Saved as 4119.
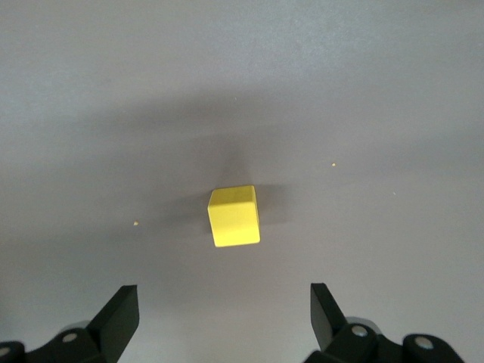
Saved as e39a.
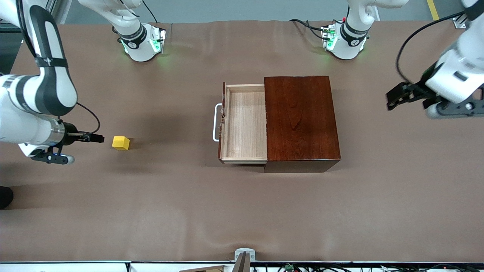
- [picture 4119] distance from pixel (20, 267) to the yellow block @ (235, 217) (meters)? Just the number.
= 0.315
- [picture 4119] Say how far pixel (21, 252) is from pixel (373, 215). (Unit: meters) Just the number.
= 0.454
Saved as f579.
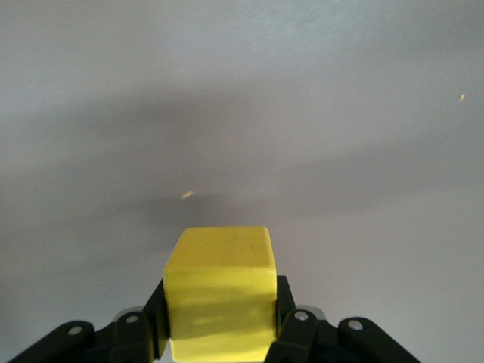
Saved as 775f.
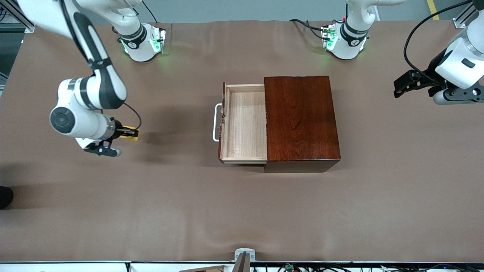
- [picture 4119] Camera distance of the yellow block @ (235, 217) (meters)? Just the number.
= 0.305
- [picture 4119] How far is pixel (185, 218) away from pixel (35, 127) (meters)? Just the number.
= 0.197
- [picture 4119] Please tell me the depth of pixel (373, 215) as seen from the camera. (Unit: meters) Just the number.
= 0.350
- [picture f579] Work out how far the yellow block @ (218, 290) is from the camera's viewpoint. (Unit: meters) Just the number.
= 0.125
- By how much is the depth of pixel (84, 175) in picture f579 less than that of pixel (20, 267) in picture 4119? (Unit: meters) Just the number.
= 0.136
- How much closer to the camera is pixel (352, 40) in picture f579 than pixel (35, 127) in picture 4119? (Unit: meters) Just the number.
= 0.104
